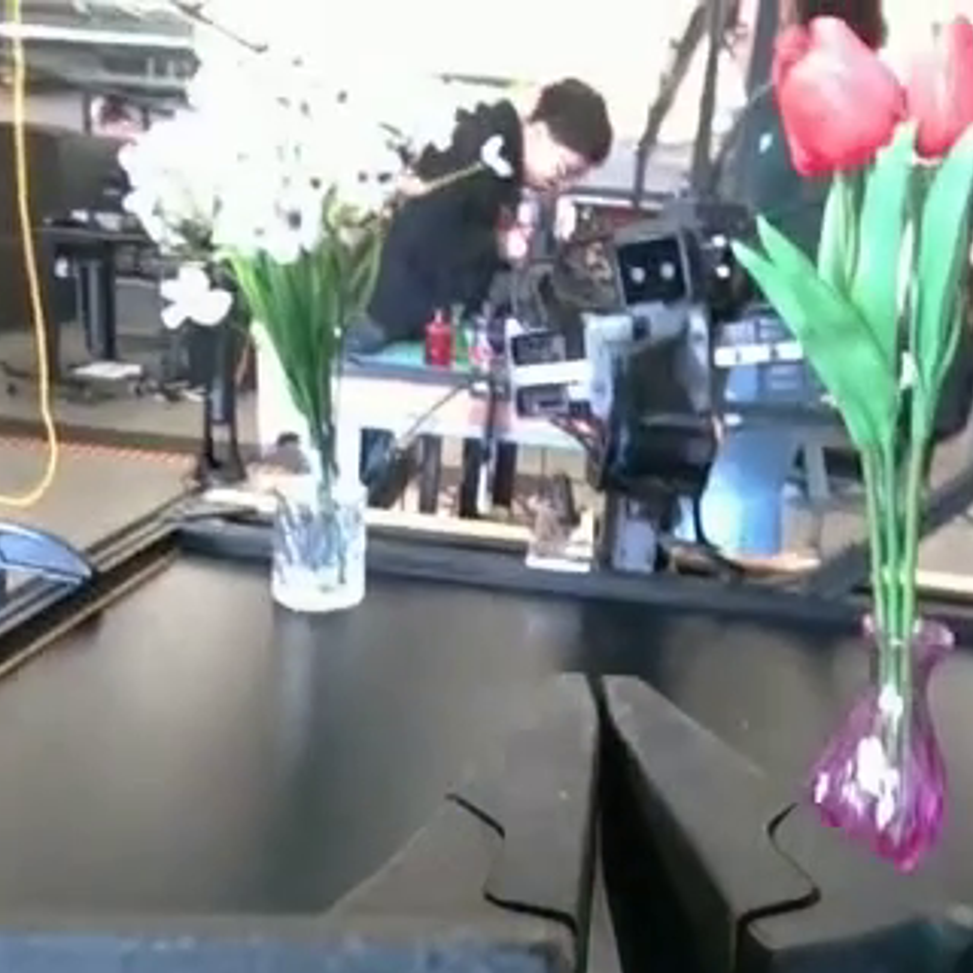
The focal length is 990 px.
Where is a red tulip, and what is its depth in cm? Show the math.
Position in the image: (840, 92)
Edges: (781, 108), (895, 77)
Size in the image = √((895 − 781)² + (108 − 77)²) = 118 px
Actual size ≈ 3.8 cm
Depth = focal length × actual size / size in the image = 990 × 3.8 / 118 = 31.9 cm
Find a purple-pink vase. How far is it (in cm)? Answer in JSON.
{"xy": [880, 789], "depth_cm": 41.3}
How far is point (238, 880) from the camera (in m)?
0.39
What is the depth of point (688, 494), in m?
0.75
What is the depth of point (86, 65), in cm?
506.0
